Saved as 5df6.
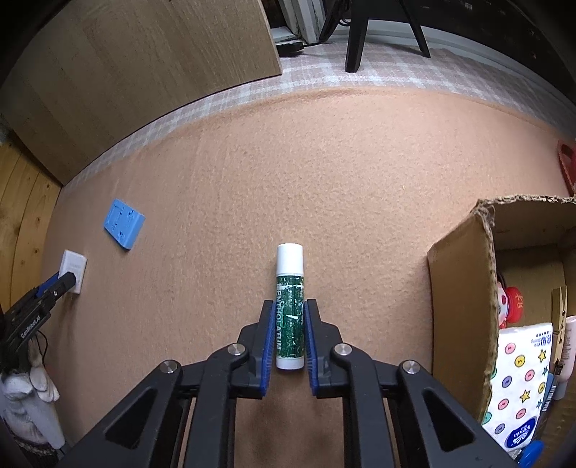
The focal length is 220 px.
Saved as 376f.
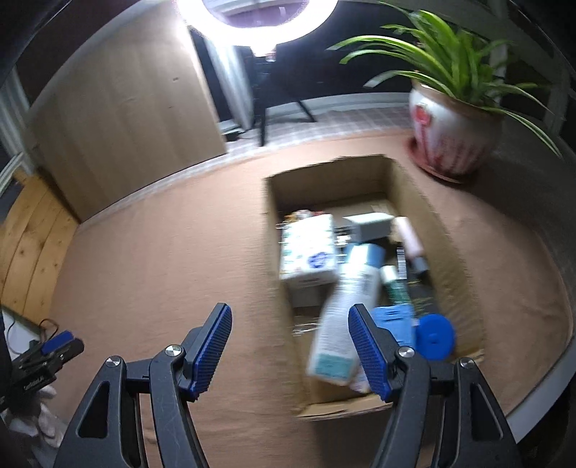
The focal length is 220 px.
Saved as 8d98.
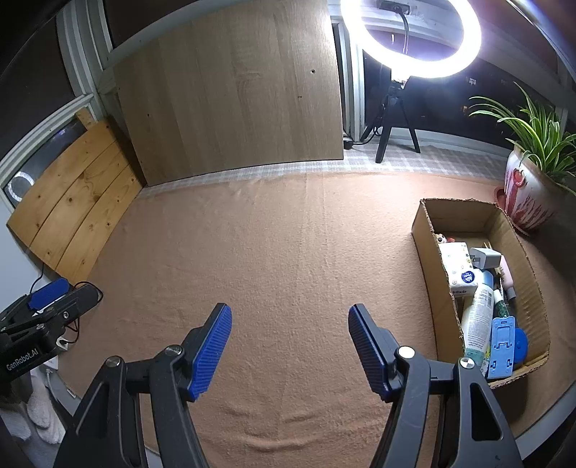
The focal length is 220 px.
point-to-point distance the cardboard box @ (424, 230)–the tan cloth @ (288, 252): 7.9 in
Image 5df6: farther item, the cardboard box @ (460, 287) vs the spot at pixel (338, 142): the spot at pixel (338, 142)
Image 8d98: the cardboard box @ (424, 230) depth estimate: 10.2 in
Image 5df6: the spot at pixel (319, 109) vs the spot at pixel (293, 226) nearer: the spot at pixel (293, 226)
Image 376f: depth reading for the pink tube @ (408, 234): 8.9 in
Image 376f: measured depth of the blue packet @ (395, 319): 6.8 in
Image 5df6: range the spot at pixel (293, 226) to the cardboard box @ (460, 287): 4.1 in
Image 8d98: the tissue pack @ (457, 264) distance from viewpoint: 8.7 in
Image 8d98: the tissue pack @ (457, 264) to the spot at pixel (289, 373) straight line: 9.6 in
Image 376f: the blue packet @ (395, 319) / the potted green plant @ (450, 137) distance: 10.1 in
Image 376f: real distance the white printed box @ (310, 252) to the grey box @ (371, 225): 2.9 in
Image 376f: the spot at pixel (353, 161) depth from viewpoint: 10.2 in
